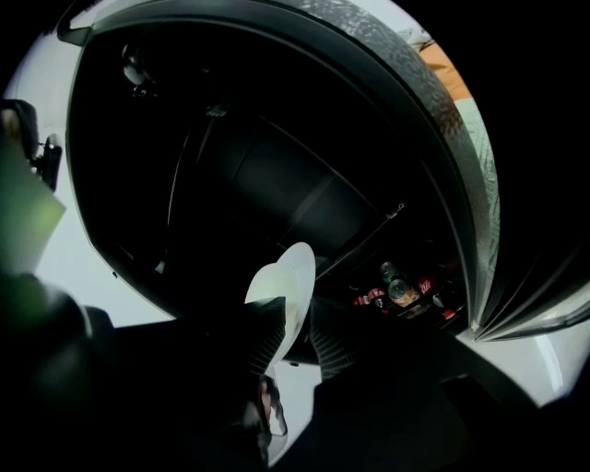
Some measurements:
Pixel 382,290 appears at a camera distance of 372 millimeters.
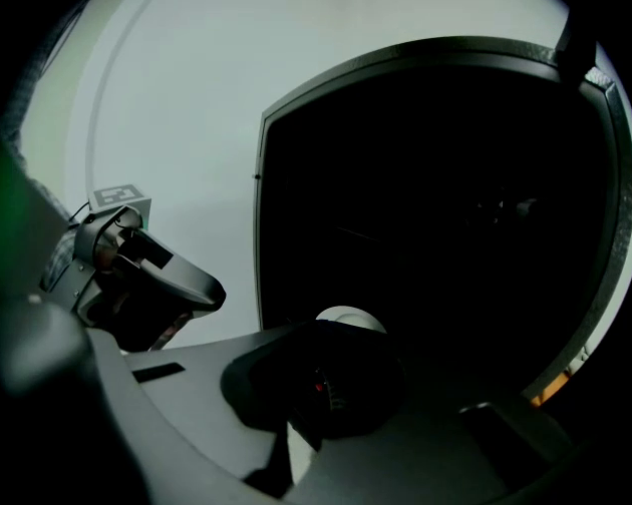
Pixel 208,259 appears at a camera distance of 443 millimeters.
